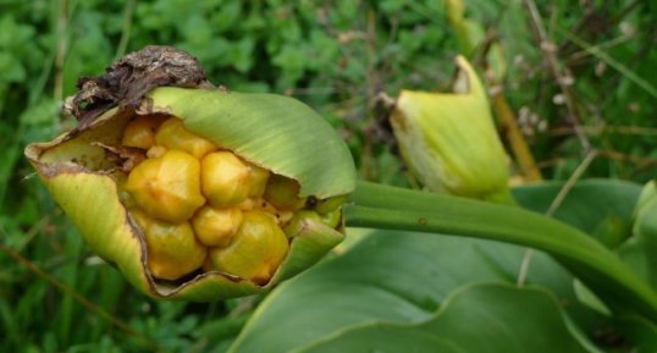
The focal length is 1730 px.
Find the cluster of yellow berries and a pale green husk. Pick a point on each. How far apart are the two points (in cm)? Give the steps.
Cluster of yellow berries: pixel (210, 205), depth ≈ 26.2 cm
Pale green husk: pixel (226, 127), depth ≈ 26.0 cm
Difference across the image ≈ 1.2 cm
Depth difference = 26.2 − 26.0 = 0.2 cm
Total distance = √(difference across the image² + depth difference²) = √(1.2² + 0.2²) = 1.2 cm
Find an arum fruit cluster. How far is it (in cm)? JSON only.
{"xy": [197, 178], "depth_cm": 26.0}
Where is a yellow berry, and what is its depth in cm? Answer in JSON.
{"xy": [167, 186], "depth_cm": 25.6}
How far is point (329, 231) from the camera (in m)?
0.272
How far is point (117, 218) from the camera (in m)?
0.256
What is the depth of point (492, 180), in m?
0.385
